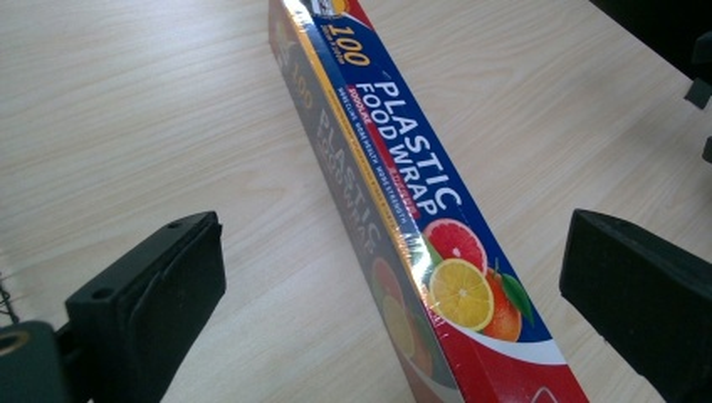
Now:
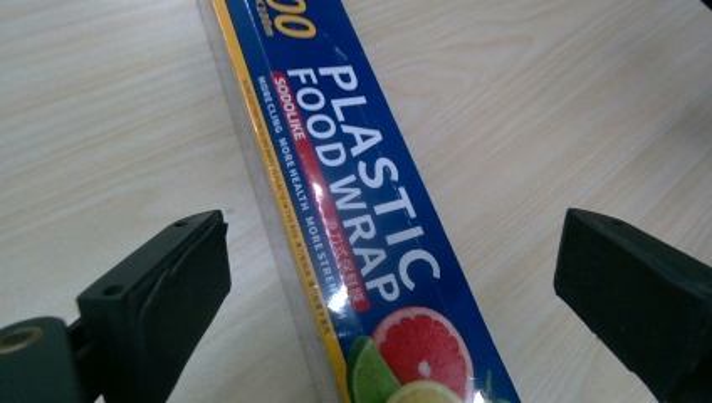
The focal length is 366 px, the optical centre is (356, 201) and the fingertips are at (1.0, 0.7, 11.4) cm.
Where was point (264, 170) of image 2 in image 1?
[346, 143]
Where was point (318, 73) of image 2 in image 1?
[374, 86]
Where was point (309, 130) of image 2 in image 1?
[373, 118]
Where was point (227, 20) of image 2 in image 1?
[314, 55]
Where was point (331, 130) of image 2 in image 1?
[386, 118]
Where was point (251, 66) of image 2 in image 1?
[333, 81]
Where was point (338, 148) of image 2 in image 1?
[391, 129]
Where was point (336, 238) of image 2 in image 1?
[396, 178]
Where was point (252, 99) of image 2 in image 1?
[335, 101]
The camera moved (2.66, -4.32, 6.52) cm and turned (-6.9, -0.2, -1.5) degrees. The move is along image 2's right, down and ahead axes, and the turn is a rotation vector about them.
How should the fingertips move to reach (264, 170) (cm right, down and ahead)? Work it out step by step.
Match in image 1: (346, 143)
Lens distortion: small
Corrected for the turn = (346, 143) rotated by (6.9, 0.2, 1.5) degrees = (349, 96)
Shift in x = 349 - 264 = 85 px
Pixels from centre = 349 - 356 = -7 px
Depth = (focal length · move right - pixels from centre · move ahead) / shift = (366 · 2.66 - (-7) · 6.52) / 85 = (973.56 - (-45.64)) / 85 = 1019.2 / 85 = 12.0 cm
Right of the camera = (x - centre x) · depth / focal length = (264 - 356) · 12.0 / 366 = -3.0 cm
Down from the camera = (y - centre y) · depth / focal length = (170 - 201) · 12.0 / 366 = -1.0 cm
From the fingertips = (right, down, depth) - fingertips = (-3.0, -1.0, 12.0) - (1.0, 0.7, 11.4) = (-4.0, -1.7, 0.6) cm
Is that point where the fingertips would close? maybe
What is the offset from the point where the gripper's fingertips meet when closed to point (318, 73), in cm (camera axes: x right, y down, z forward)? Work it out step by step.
Match in image 1: (374, 86)
Lens distortion: small
Corrected for the turn = (374, 86) rotated by (6.9, 0.2, 1.5) degrees = (380, 36)
Shift in x = 380 - 318 = 62 px
Pixels from centre = 380 - 356 = 24 px
Depth = (focal length · move right - pixels from centre · move ahead) / shift = (366 · 2.66 - 24 · 6.52) / 62 = (973.56 - 156.48) / 62 = 817.08 / 62 = 13.2 cm
Right of the camera = (x - centre x) · depth / focal length = (318 - 356) · 13.2 / 366 = -1.4 cm
Down from the camera = (y - centre y) · depth / focal length = (73 - 201) · 13.2 / 366 = -4.6 cm
From the fingertips = (right, down, depth) - fingertips = (-1.4, -4.6, 13.2) - (1.0, 0.7, 11.4) = (-2.4, -5.3, 1.8) cm
Is that point where the fingertips would close? no
